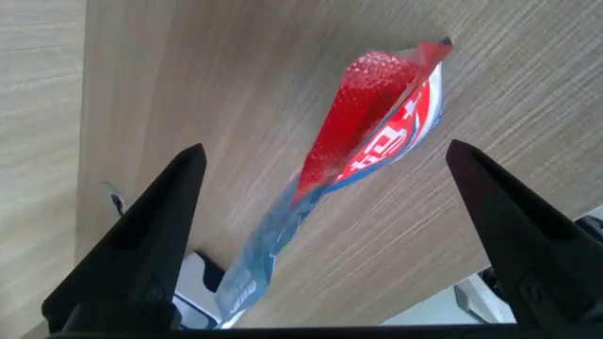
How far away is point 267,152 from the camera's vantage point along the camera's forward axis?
31.1cm

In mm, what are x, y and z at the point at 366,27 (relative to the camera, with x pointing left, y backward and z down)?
(-48, -219, -99)

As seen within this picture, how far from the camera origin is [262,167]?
0.322m

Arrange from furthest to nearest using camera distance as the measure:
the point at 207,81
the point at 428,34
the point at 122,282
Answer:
the point at 207,81
the point at 428,34
the point at 122,282

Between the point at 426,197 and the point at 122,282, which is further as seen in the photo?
the point at 426,197

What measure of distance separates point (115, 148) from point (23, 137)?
10.3 cm

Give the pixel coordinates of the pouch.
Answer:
(377, 122)

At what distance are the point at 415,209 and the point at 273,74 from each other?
168 mm

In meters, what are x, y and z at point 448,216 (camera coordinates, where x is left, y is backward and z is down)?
(-0.118, -0.245, 0.040)

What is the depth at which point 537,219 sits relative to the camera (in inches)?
3.11

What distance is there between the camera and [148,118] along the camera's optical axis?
38.7 centimetres

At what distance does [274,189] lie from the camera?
1.074 ft

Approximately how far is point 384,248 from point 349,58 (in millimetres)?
172

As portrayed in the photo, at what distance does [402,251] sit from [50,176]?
0.521 m

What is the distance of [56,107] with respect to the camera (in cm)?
39.5

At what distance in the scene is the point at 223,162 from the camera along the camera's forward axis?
0.350 metres

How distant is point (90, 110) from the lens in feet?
1.457
